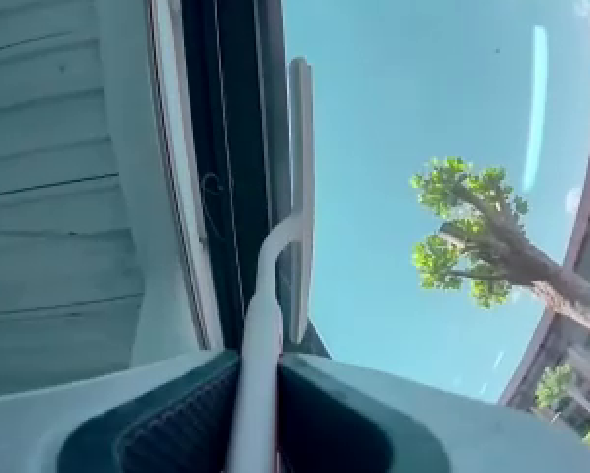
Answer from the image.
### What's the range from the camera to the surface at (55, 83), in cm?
Approximately 97.2 cm.

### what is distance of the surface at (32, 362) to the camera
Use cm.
Approximately 143.3 cm.

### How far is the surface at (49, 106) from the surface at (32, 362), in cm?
Approximately 160.7 cm.

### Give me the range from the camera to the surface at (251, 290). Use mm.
Approximately 483 mm.

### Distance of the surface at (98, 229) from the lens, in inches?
Approximately 51.3 in.

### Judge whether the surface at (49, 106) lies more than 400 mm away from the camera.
Yes.

